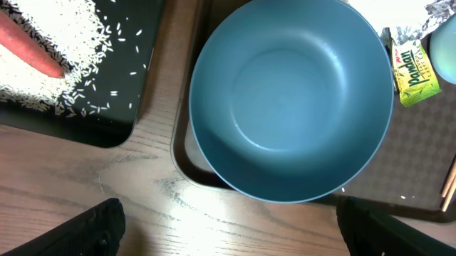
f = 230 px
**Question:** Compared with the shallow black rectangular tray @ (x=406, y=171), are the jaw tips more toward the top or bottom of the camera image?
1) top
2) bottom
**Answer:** 2

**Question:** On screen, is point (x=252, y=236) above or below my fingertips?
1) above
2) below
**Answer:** 2

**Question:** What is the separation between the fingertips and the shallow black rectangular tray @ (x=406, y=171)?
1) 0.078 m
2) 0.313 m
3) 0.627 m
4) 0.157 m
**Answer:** 2

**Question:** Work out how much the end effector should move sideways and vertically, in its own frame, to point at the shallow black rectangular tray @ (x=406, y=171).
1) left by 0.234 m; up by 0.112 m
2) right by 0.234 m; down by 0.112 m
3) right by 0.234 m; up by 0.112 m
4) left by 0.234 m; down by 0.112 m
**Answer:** 2

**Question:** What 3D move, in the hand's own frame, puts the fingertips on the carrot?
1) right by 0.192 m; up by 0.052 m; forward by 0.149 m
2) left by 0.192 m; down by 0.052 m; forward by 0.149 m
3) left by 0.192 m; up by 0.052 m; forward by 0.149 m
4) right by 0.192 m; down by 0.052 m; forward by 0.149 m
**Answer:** 3

